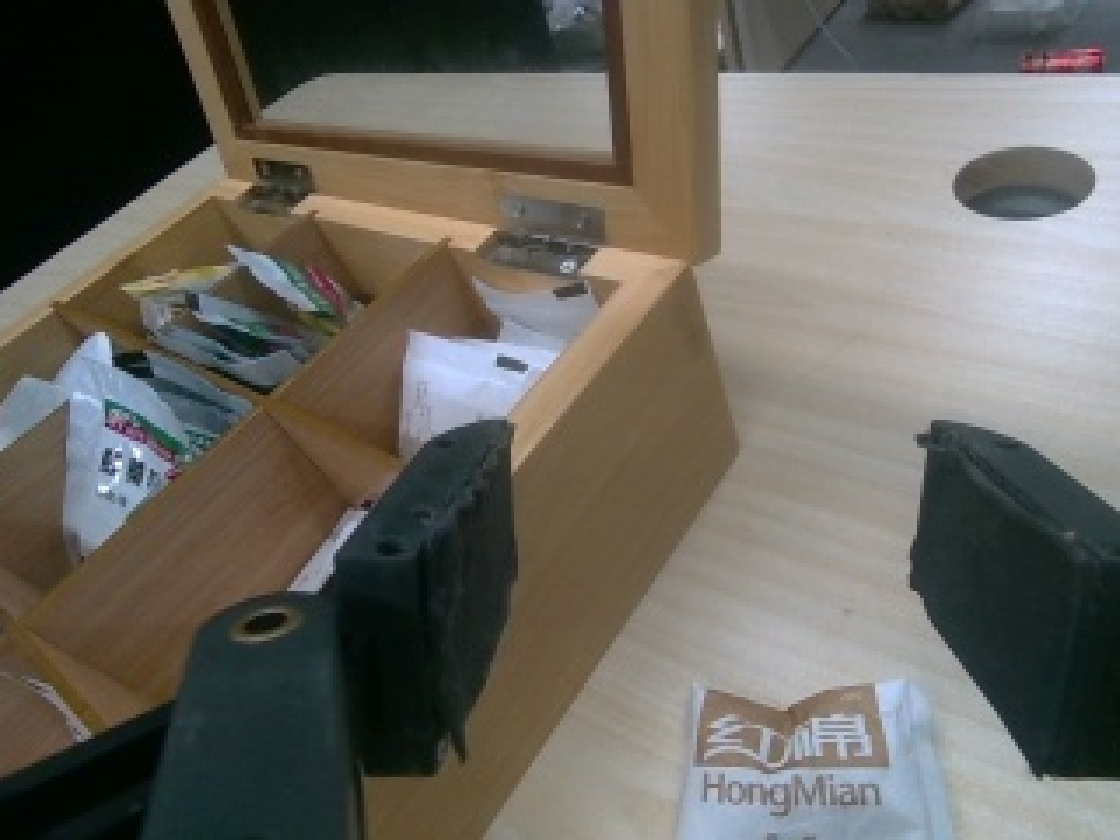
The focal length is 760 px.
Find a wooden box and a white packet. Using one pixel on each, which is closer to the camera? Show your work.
Wooden box: pixel (624, 439), depth ≈ 18.3 cm
White packet: pixel (820, 768), depth ≈ 15.9 cm
Comparison: 15.9 < 18.3
Closer: white packet
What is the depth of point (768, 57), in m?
1.62
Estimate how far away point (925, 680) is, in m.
0.18
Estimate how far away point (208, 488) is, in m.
0.18
